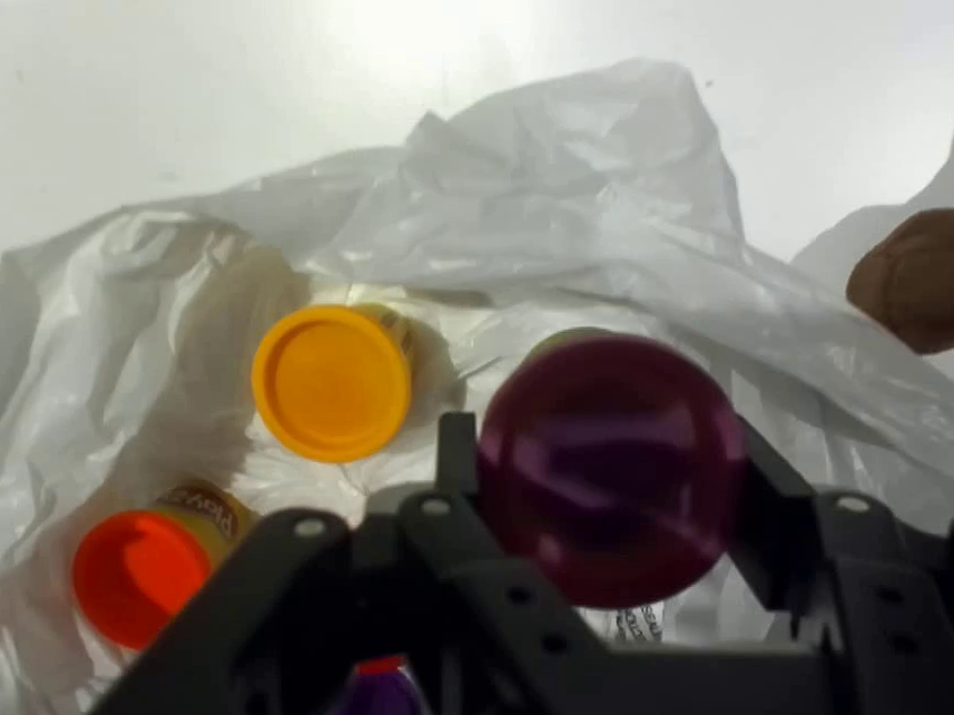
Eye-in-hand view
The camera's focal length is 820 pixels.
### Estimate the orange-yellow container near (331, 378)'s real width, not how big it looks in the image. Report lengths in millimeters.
About 50 millimeters.

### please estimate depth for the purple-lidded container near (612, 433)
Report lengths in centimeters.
15.2 centimeters, roughly.

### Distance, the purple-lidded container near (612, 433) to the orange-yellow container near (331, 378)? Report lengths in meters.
The distance is about 0.126 meters.

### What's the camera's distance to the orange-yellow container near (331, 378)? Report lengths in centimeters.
Estimated at 25.8 centimeters.

